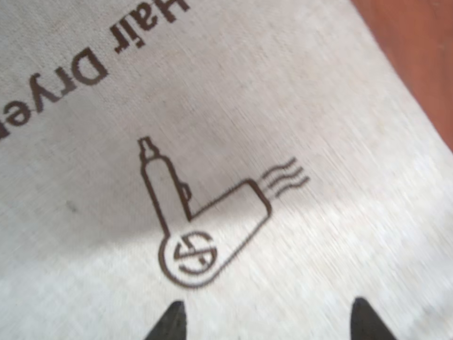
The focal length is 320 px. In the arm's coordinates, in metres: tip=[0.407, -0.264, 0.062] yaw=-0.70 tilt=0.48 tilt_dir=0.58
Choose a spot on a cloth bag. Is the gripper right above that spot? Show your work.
Cloth bag: pixel (120, 59)
Spot straight below the gripper: (258, 248)
Gap right in the picture ≈ -0.057 m
Gap up in the picture ≈ 0.077 m
Picture right, in the arm's axes = (cos(yaw), sin(yaw)) = (cos(-0.70), sin(-0.70)) = (0.765, -0.644)
Picture up, in the arm's axes = (-sin(yaw), cos(yaw)) = (0.644, 0.765)
Move = gap right × picture right + gap up × picture up = -0.057 × (0.765, -0.644) + 0.077 × (0.644, 0.765) = (0.006, 0.096) m
Target = tip + move = (0.407, -0.264) + (0.006, 0.096) = (0.413, -0.168) m
Distance to move = √(0.006² + 0.096²) = 0.096 m
Lined up (within 0.02 m)? 0.096 ≥ 0.02, so no
